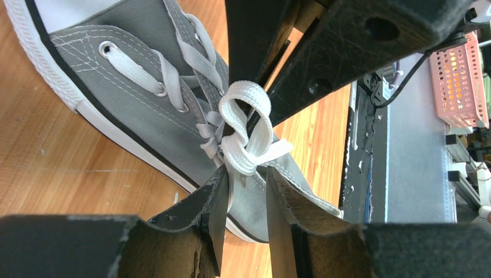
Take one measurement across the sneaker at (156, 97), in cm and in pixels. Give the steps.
Actual span ≈ 8.3 cm
Endpoints: (119, 144), (207, 34)
Span in the image = √((207 - 119)² + (144 - 34)²) = 141 px
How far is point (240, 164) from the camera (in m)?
0.119
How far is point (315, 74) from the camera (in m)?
0.080
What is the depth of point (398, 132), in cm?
47.8
